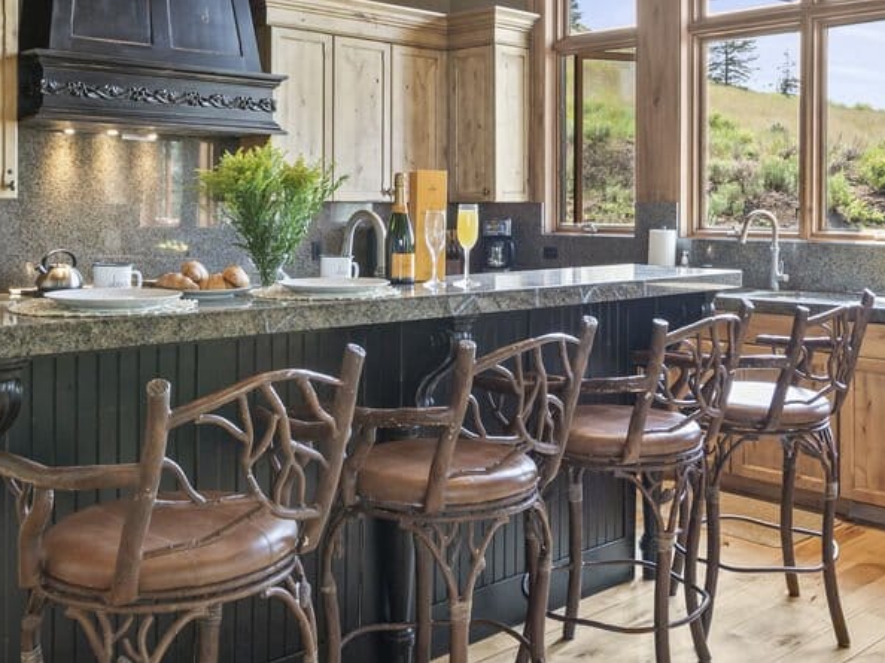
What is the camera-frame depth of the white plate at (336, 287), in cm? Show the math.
Opposite edges: (277, 287), (392, 287)
Real size parallel to the image plane ≈ 30.0 cm
Apparent size = 392 - 277 = 115 px
Focal length ≈ 1080 px
Distance from the camera = focal length · real size / apparent size = 1080 · 30.0 / 115 = 281.7 cm
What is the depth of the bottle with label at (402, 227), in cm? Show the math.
Opposite edges: (402, 172), (402, 282)
Real size parallel to the image plane ≈ 29.6 cm
Apparent size = 282 - 172 = 110 px
Distance from the camera = focal length · real size / apparent size = 1080 · 29.6 / 110 = 290.6 cm
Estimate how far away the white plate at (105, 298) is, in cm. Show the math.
Opposite edges: (44, 299), (180, 299)
Real size parallel to the image plane ≈ 29.6 cm
Apparent size = 180 - 44 = 136 px
Distance from the camera = focal length · real size / apparent size = 1080 · 29.6 / 136 = 235.1 cm
